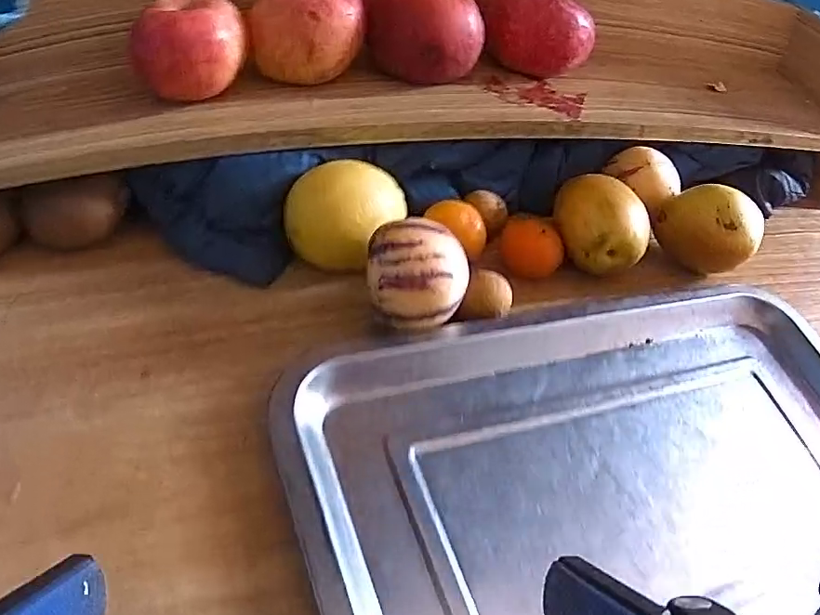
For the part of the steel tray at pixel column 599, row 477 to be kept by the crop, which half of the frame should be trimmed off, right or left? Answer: left
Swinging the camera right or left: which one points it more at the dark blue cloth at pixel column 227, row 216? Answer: left
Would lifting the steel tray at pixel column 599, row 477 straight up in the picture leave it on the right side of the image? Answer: yes
